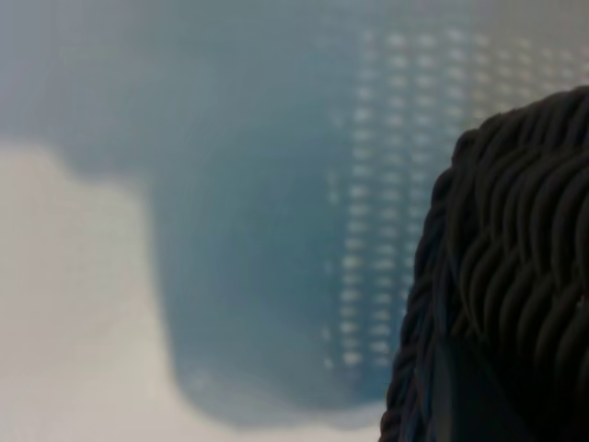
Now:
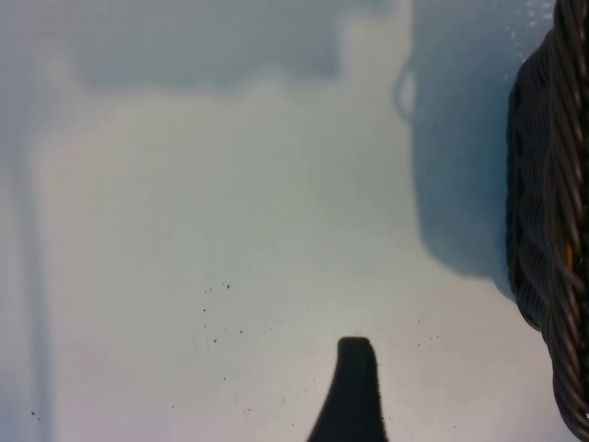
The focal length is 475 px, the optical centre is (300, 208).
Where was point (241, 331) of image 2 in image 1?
out of view
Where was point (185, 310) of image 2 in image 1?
out of view
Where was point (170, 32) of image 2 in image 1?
out of view
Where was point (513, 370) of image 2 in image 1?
out of view
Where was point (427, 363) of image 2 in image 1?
out of view
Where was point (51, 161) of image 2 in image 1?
out of view
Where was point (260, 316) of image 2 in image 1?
out of view
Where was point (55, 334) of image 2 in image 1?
out of view
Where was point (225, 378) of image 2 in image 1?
out of view
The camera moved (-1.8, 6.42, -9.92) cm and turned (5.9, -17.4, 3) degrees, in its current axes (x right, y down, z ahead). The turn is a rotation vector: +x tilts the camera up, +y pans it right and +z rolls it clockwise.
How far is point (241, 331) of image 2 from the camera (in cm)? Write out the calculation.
In image 1: out of view, so can't triangulate
Estimated depth: about 28.8 cm
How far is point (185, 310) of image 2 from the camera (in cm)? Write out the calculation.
In image 1: out of view, so can't triangulate
Estimated depth: about 28.4 cm
